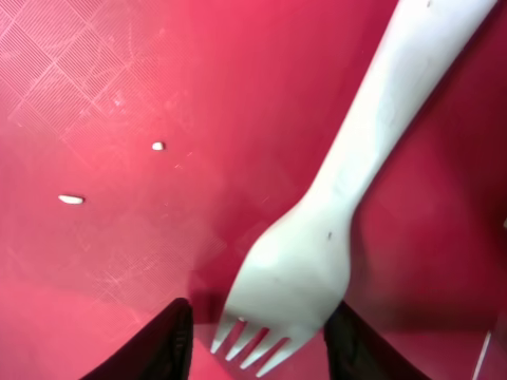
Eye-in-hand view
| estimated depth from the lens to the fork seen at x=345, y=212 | 0.080 metres |
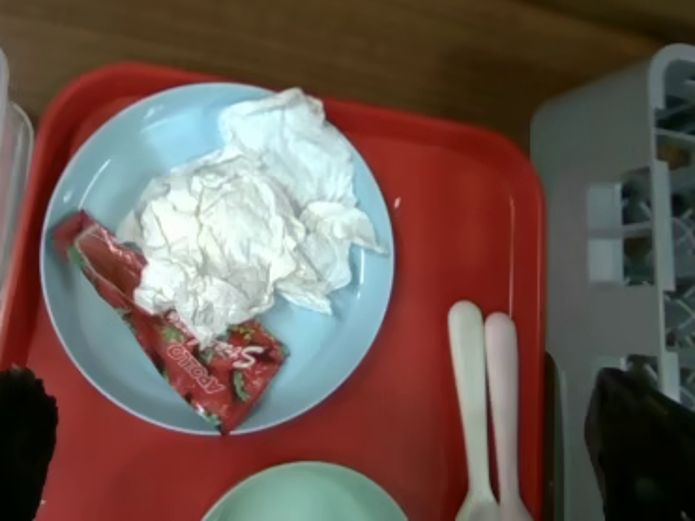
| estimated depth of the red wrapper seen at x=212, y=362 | 0.316 metres |
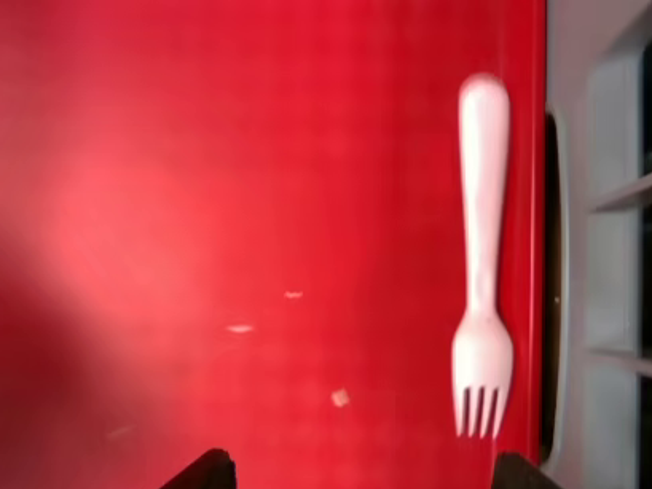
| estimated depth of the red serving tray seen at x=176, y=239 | 0.242 metres |
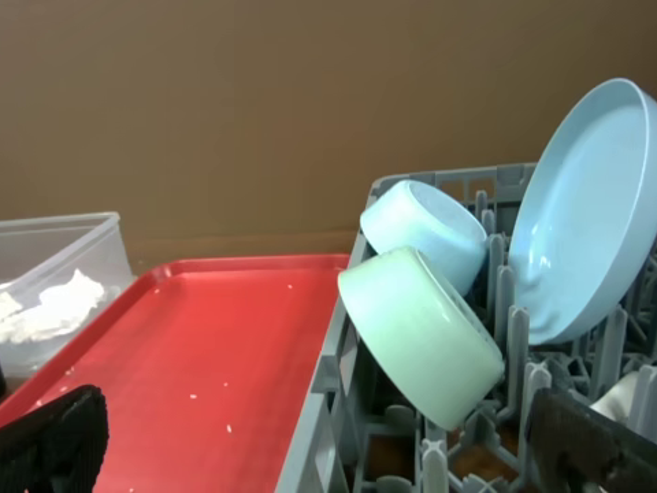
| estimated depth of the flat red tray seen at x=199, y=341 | 0.450 metres |
